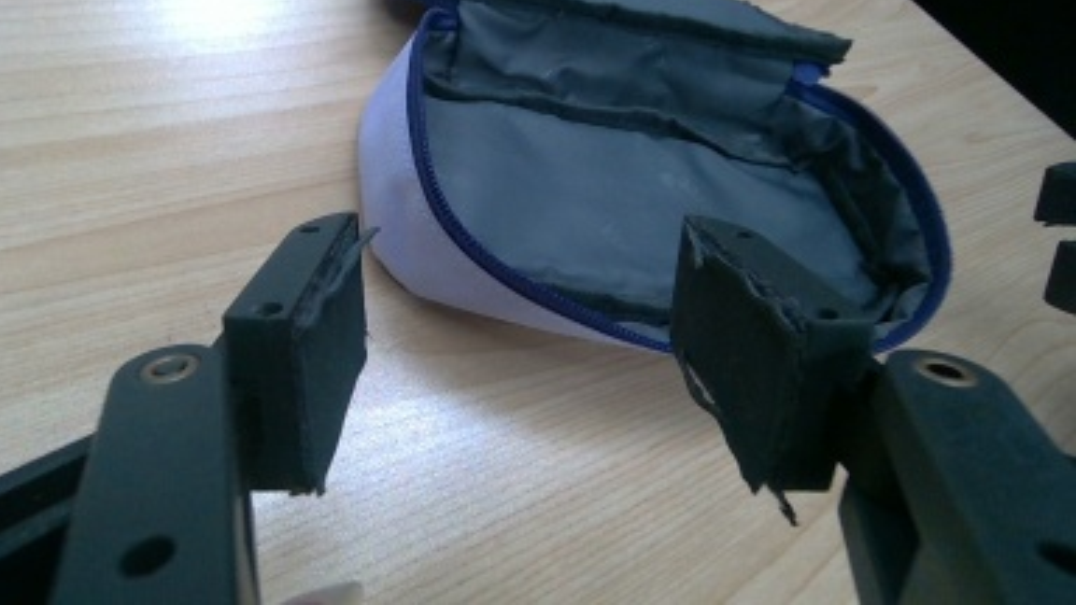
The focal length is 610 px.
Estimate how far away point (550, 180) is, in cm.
22.5
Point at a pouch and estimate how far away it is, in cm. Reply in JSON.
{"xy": [598, 105], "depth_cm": 25.8}
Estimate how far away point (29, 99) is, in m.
0.189
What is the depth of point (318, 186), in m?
0.204
